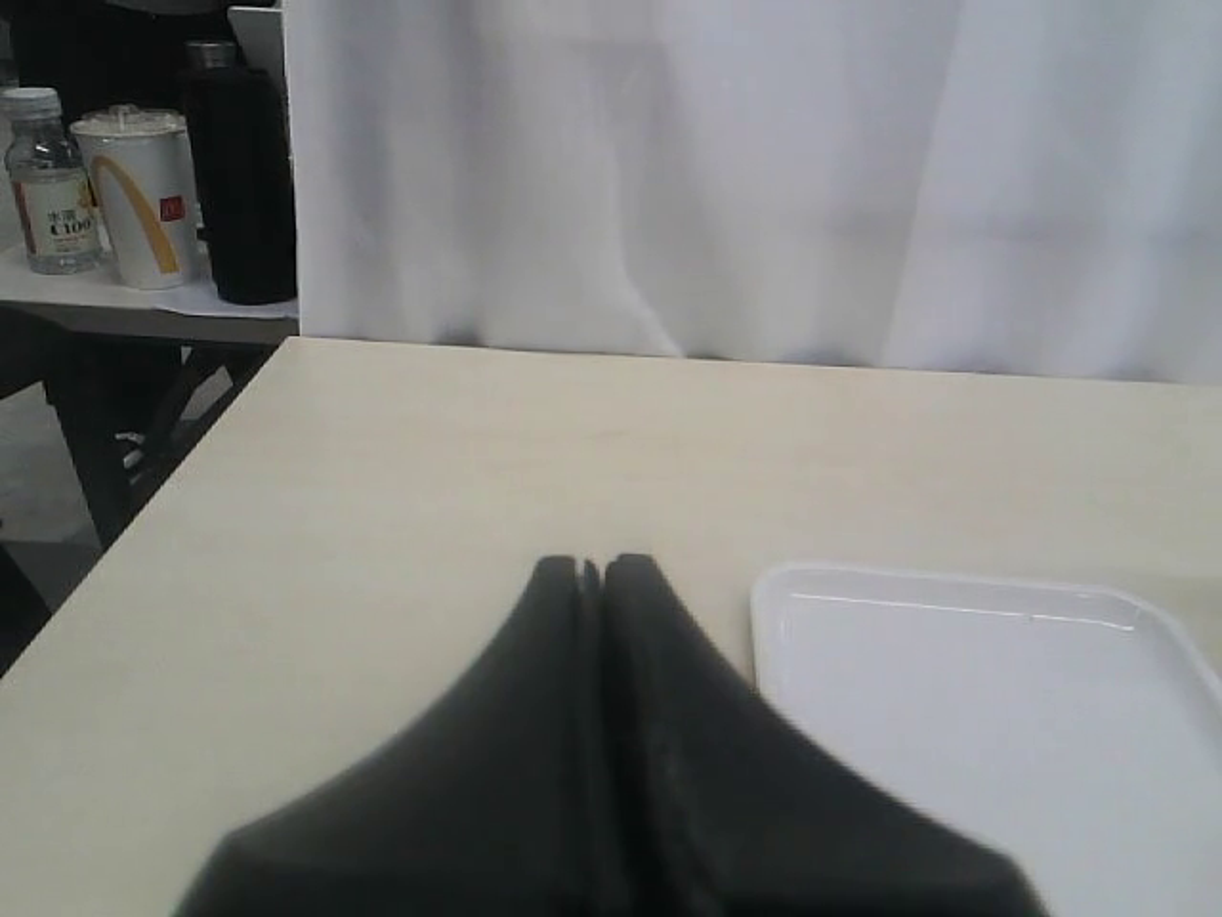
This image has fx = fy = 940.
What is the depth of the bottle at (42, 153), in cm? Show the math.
Actual size ≈ 16.0 cm
Opposite edges: (27, 86), (70, 274)
Size in the image = √((70 - 27)² + (274 - 86)²) = 193 px
Depth = focal length · actual size / size in the image = 940 · 16.0 / 193 = 77.9 cm
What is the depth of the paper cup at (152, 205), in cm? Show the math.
Actual size ≈ 15.0 cm
Opposite edges: (123, 108), (177, 285)
Size in the image = √((177 - 123)² + (285 - 108)²) = 185 px
Depth = focal length · actual size / size in the image = 940 · 15.0 / 185 = 76.2 cm
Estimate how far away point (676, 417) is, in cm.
61.8
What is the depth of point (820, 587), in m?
0.458
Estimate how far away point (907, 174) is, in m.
0.625
